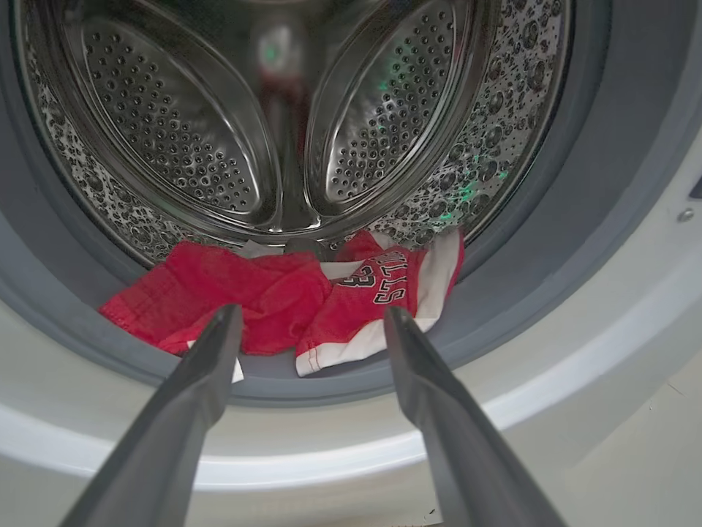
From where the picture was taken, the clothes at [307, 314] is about 239mm away.
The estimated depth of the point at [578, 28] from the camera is 181mm.
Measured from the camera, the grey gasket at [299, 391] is 206mm away.
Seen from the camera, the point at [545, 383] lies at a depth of 263mm.
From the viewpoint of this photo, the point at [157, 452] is 58mm away.
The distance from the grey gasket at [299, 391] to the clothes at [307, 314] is 52mm.
